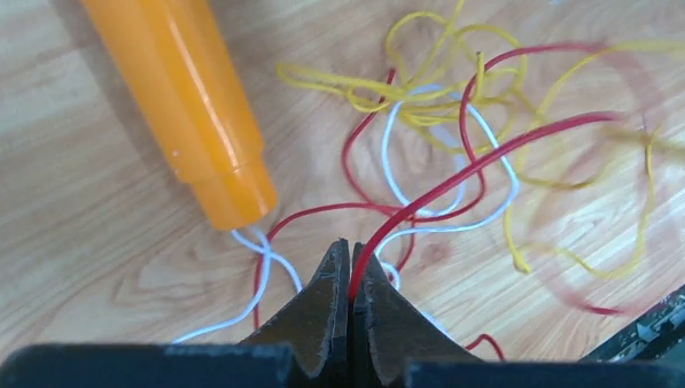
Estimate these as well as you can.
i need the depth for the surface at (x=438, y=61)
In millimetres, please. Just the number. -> 205
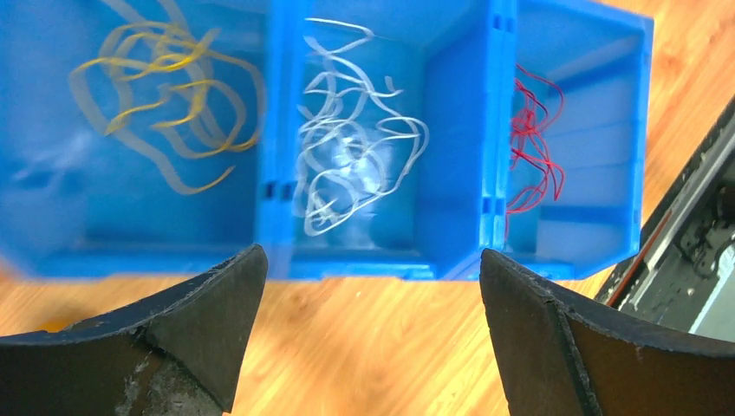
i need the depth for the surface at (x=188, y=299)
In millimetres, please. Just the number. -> 90
